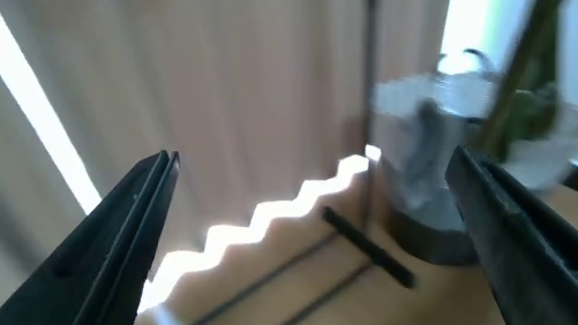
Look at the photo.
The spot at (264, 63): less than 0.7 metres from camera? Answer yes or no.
No
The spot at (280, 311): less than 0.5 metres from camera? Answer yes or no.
No
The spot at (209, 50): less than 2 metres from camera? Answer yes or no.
Yes
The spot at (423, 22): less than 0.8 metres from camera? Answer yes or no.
No
